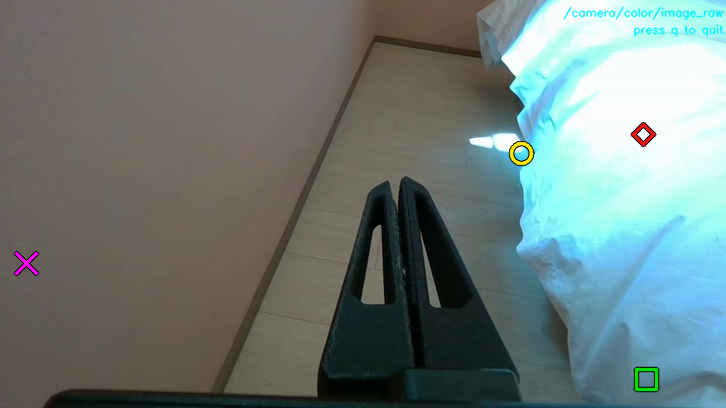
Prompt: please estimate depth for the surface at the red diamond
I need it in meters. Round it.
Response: ~0.61 m

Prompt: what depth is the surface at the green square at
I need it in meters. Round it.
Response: ~0.51 m

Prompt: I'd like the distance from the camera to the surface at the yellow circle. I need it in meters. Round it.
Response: ~1.61 m

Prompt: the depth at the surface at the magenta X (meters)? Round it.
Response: ~0.30 m

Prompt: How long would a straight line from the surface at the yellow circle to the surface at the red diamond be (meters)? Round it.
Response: ~1.02 m

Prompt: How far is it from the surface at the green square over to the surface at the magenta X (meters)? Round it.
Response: ~0.72 m

